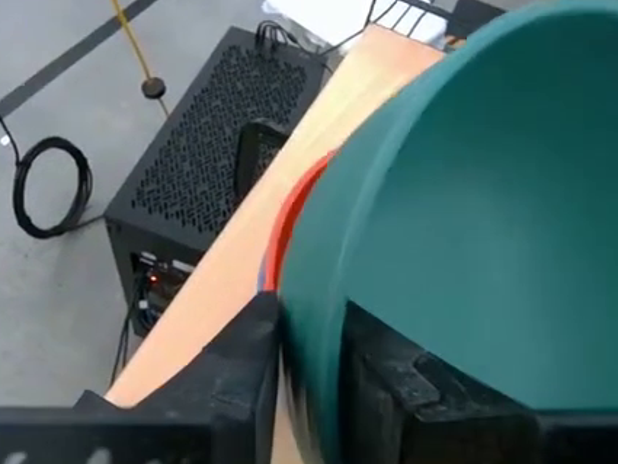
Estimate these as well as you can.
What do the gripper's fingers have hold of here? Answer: The rim of a green bowl
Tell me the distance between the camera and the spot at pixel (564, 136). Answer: About 0.142m.
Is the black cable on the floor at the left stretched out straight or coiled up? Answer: Coiled in a loop
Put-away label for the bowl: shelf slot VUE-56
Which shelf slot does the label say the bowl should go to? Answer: The label says it should go to shelf slot VUE-56.
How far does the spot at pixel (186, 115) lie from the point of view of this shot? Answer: About 0.913m.
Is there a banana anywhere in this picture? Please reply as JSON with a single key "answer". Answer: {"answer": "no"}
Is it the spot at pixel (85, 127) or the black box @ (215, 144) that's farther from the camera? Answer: The spot at pixel (85, 127).
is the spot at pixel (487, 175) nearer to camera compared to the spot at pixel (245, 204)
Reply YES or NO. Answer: YES.
